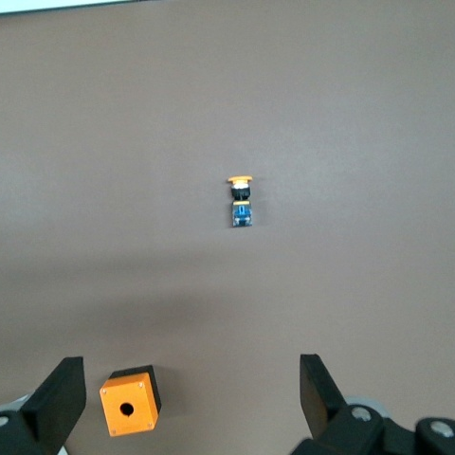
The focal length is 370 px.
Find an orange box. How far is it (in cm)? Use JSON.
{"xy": [131, 400], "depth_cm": 56.5}
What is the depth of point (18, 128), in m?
0.610
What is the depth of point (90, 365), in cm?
62.8
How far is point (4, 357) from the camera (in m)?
0.636
